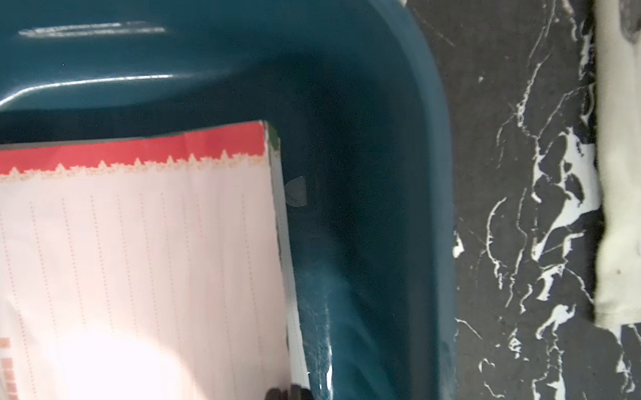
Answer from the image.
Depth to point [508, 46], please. 15.9cm.
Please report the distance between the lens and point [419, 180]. 8.8cm.
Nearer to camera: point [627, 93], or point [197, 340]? Point [197, 340].
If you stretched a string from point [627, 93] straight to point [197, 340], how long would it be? 20.3cm.
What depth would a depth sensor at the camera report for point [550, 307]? 17.6cm.
